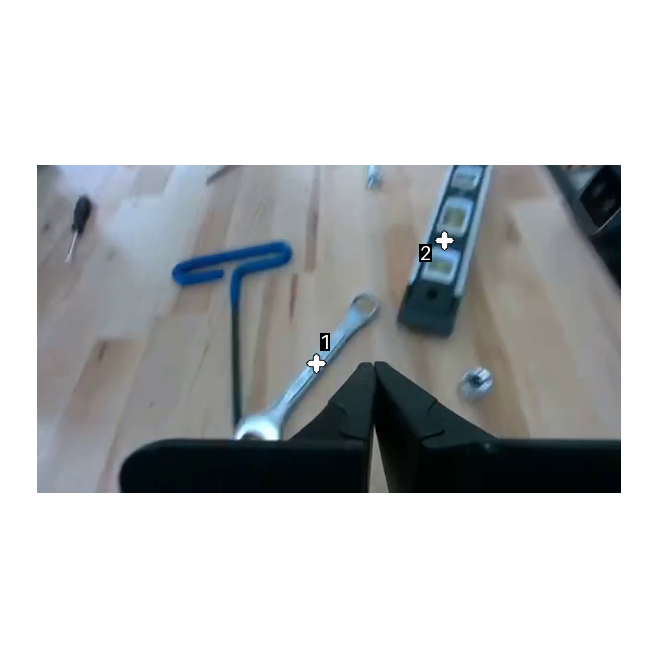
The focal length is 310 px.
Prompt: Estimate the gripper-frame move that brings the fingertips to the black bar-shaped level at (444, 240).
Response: Right by 6.8 centimeters, up by 3.1 centimeters and forward by 16.6 centimeters

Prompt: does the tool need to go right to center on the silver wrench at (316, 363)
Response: No

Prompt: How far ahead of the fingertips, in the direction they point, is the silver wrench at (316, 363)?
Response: 9.5 centimeters

